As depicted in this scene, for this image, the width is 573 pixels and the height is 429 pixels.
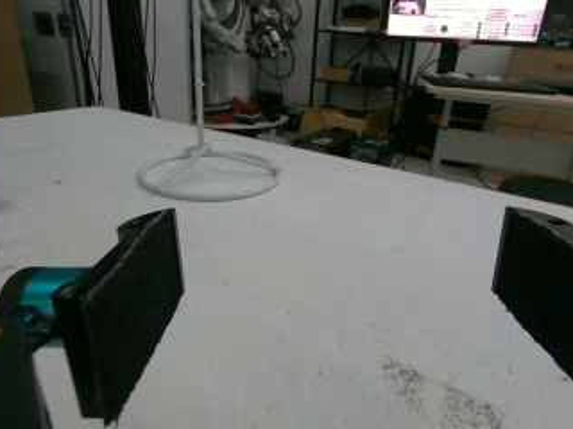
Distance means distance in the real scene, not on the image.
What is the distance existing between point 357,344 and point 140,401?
0.096m

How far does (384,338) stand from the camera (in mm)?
188

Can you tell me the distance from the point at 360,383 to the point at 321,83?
10.798 ft

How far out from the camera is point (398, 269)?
246 mm

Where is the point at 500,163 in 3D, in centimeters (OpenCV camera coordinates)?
(95.5, -22.8, 170.4)

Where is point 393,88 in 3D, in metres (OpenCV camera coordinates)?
(0.783, -0.926, 2.828)

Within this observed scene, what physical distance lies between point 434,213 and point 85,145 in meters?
0.395

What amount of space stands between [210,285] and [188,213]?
0.100 metres

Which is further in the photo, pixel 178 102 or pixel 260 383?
pixel 178 102

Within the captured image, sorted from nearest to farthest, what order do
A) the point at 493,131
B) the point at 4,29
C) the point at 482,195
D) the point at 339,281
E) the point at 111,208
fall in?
the point at 339,281, the point at 111,208, the point at 482,195, the point at 4,29, the point at 493,131

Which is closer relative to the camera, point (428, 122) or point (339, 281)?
point (339, 281)

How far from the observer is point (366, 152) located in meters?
1.670

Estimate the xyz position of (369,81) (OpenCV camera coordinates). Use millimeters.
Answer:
(618, -987, 2859)

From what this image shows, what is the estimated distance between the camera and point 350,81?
293.5 centimetres

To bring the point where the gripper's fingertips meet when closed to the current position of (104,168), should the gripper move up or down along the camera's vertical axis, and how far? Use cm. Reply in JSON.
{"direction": "up", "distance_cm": 5.2}

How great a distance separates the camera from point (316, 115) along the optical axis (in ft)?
8.372

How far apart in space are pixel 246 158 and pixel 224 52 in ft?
8.760

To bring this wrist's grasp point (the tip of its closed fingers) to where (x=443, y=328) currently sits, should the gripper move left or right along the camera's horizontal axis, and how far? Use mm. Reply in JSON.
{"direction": "right", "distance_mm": 68}

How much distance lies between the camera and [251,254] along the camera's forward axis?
0.255 m

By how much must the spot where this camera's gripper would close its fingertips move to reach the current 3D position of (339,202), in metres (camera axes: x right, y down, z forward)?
(0.035, -0.017, 0.230)

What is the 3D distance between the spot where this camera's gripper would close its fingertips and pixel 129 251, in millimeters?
57

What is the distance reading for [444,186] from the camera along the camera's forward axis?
39.2 centimetres

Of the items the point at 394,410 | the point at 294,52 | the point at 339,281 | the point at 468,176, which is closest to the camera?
the point at 394,410

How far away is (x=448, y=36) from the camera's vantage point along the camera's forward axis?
4.995 feet

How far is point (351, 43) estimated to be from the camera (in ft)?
10.109

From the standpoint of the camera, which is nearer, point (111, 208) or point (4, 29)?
point (111, 208)

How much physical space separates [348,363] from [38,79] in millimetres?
2457
